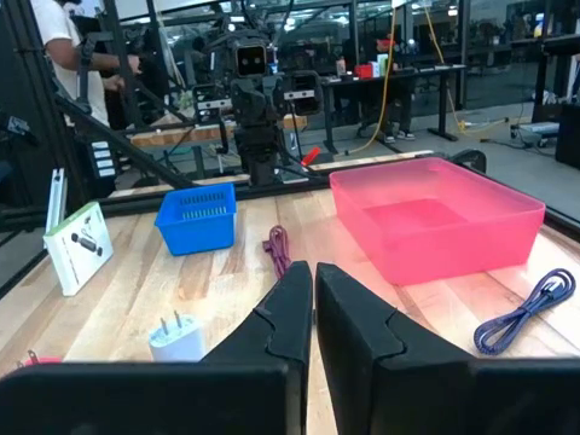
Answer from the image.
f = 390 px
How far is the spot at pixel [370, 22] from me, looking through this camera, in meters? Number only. 4.33
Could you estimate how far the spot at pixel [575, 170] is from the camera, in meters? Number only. 3.10
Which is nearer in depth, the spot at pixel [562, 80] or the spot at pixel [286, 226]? spot at pixel [286, 226]
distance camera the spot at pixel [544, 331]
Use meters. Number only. 0.34
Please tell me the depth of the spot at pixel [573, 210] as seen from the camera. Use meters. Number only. 2.46
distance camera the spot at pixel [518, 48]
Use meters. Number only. 4.55
